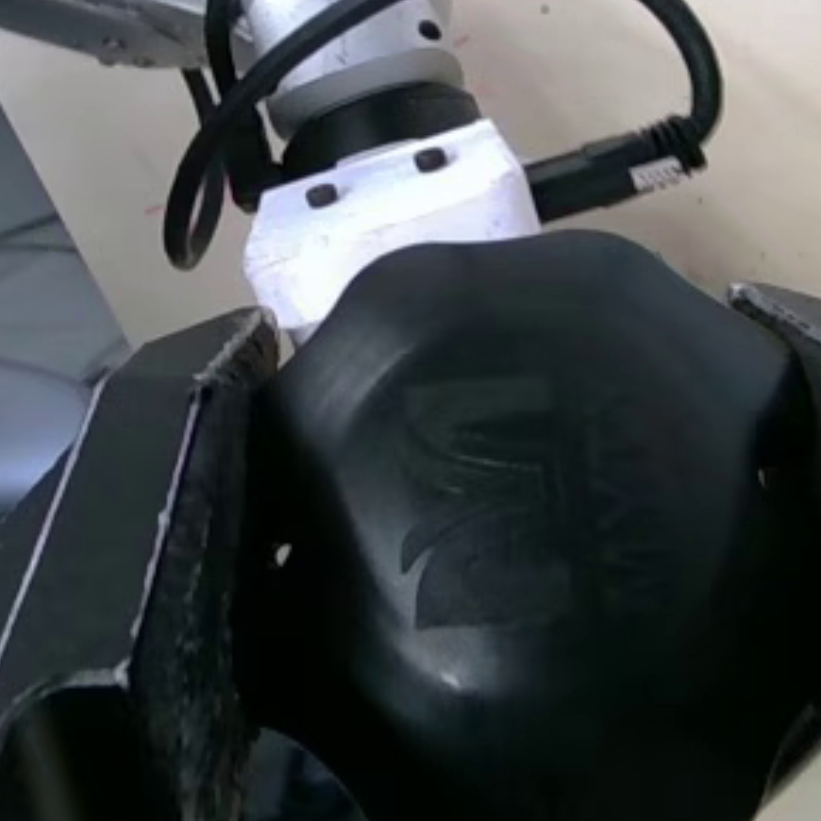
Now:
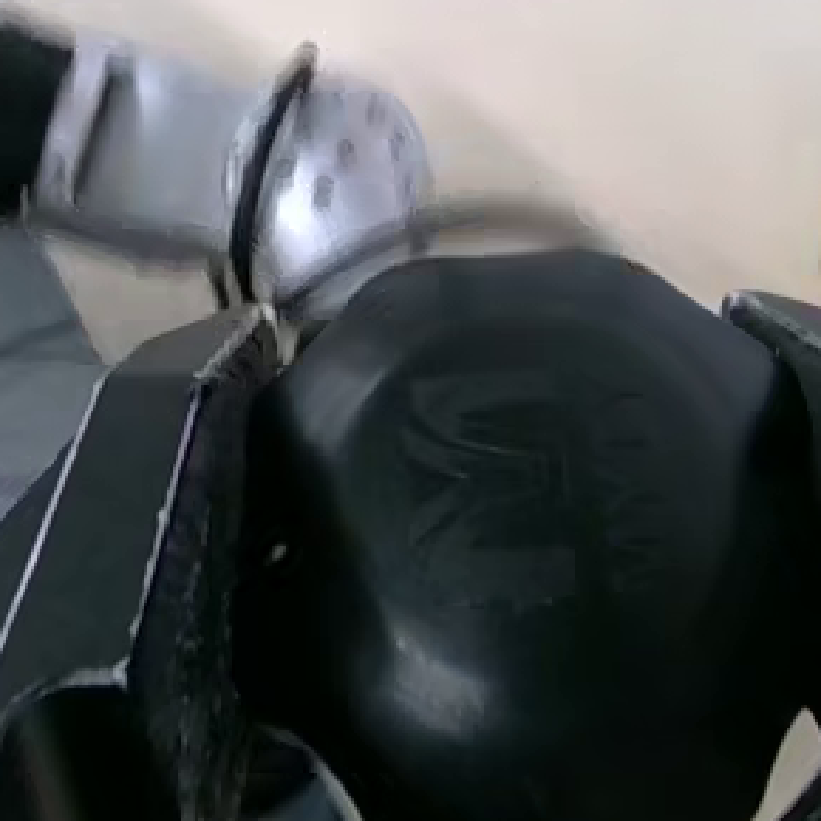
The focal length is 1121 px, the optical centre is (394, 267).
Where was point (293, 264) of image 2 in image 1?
[280, 34]
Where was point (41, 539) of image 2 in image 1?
on the gripper
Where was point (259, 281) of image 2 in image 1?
[240, 63]
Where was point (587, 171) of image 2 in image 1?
out of view
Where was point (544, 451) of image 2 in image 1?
on the gripper
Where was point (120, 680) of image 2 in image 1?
on the gripper
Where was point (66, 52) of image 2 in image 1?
out of view
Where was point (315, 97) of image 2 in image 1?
out of view
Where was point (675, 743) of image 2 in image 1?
on the gripper
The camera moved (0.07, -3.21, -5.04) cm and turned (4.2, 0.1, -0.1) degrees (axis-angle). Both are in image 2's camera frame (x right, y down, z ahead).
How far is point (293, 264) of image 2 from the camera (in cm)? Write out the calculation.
Same point in image 1: (280, 34)
Lens distortion: small
With the camera's turn undone = (280, 34) rotated by (-4.2, -0.1, 0.1) degrees = (280, 118)
Shift in y = 118 - 264 = -146 px
Pixels from centre = 118 - 267 = -149 px
Depth = (focal length * move down - pixels from centre * move ahead) / shift = (1121 * (-3.21) - (-149) * (-5.04)) / (-146) = (-3598.41 - 750.96) / (-146) = -4349.37 / (-146) = 29.8 cm
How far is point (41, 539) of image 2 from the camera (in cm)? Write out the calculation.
Same point in image 1: it moves with the camera, so can't triangulate
Depth ~ 6.5 cm
